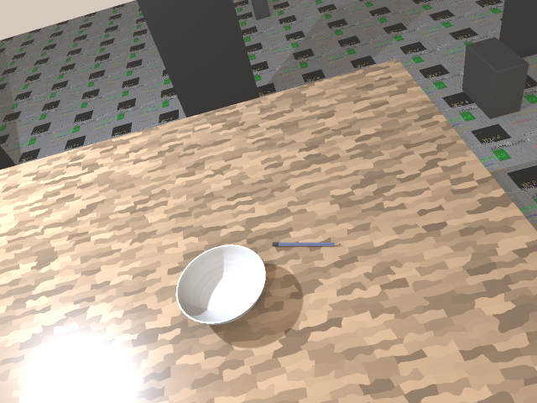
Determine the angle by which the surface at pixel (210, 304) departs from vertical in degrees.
83

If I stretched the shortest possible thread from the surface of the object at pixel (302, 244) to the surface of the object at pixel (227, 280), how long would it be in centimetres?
7

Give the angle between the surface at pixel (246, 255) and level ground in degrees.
63

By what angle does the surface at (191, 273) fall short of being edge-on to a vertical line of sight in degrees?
27

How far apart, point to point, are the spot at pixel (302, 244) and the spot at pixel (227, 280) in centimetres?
16

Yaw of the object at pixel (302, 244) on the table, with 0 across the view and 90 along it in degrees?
11

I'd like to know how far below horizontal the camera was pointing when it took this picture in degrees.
43

